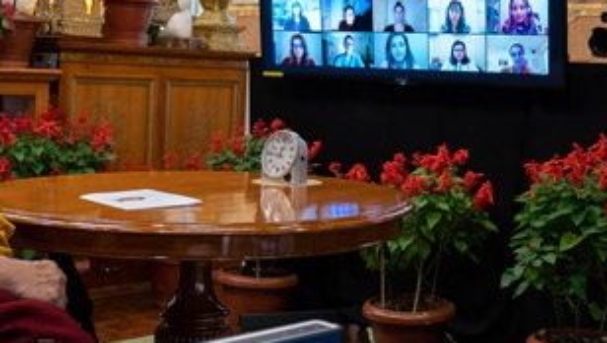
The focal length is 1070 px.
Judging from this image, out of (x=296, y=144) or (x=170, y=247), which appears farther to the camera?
(x=296, y=144)

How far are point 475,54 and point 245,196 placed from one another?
5.63ft

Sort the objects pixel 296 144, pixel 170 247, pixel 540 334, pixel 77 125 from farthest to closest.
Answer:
pixel 77 125, pixel 540 334, pixel 296 144, pixel 170 247

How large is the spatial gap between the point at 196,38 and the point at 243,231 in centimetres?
312

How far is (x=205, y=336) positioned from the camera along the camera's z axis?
8.56 ft

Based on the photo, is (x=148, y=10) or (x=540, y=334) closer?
(x=540, y=334)

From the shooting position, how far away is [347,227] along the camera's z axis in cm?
214

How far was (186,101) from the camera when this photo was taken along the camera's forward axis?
473 cm

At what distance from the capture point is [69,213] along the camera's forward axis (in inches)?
83.6

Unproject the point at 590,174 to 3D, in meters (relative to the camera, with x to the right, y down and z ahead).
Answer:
(0.90, 0.01, 3.32)

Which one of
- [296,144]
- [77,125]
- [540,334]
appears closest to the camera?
[296,144]

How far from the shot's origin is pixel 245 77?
196 inches

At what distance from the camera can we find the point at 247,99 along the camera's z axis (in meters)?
5.01

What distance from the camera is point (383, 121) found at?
14.7 ft

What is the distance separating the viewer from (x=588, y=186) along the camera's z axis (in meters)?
3.25

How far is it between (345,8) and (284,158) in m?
1.62

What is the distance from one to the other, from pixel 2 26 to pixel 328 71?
1.29 m

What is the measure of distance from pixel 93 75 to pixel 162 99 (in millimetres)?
363

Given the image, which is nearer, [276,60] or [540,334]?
[540,334]

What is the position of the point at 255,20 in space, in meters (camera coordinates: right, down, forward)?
(-0.28, -0.87, 6.18)

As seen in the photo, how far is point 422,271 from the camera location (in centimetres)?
392

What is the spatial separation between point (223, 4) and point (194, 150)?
76 centimetres

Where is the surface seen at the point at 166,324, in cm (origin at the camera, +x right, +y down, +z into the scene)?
(-33, 37, 261)
